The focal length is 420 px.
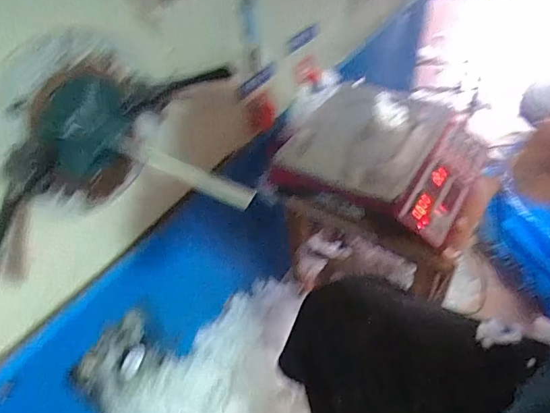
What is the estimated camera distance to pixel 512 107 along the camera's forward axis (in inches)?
67.93

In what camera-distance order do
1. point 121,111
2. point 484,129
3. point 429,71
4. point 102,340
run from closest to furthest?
point 121,111 < point 102,340 < point 484,129 < point 429,71

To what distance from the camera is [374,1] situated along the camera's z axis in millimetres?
957

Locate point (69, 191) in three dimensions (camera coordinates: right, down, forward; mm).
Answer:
(-225, -16, 461)

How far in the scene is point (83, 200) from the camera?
488 millimetres

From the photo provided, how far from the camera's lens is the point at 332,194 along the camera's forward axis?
72.3 cm

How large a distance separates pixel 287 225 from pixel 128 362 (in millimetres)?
383

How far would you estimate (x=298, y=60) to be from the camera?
0.786m

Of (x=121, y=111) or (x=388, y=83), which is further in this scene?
(x=388, y=83)

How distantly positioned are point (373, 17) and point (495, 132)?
1.031 metres

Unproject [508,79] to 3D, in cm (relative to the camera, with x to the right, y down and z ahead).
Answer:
(94.0, -51.2, 169.2)

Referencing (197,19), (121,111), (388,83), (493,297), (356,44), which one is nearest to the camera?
(121,111)

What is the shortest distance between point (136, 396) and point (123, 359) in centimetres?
7.1

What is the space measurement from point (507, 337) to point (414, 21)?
42.02 inches

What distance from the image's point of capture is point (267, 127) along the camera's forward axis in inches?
29.98

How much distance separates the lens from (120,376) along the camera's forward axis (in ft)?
2.245

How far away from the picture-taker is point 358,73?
1.025 metres

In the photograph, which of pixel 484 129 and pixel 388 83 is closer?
pixel 388 83

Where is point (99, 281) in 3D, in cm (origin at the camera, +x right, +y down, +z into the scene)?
(-24.0, 10.3, 57.5)

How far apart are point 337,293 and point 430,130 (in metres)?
0.335

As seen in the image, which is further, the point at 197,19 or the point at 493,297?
the point at 493,297

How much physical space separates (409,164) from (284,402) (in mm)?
474

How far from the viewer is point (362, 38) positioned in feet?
3.270
